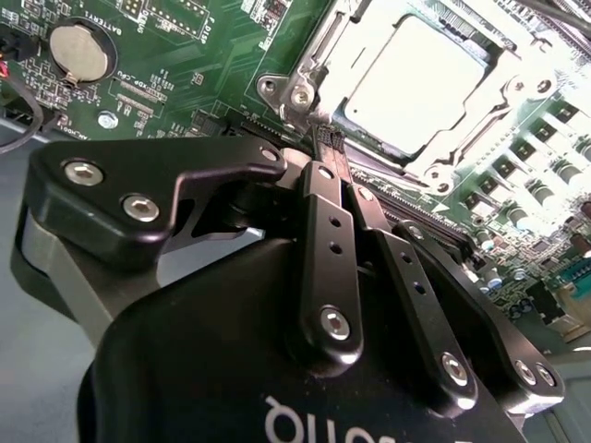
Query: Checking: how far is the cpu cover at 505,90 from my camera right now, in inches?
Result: Around 5.5 inches.
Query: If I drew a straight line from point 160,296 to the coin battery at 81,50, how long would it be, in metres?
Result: Somewhere around 0.112 metres.
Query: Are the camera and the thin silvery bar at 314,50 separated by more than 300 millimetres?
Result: No.
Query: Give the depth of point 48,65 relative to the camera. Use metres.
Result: Somewhere near 0.140 metres.
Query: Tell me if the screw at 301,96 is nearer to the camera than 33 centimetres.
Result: Yes.
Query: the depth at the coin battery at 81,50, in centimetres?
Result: Approximately 13.1 centimetres.
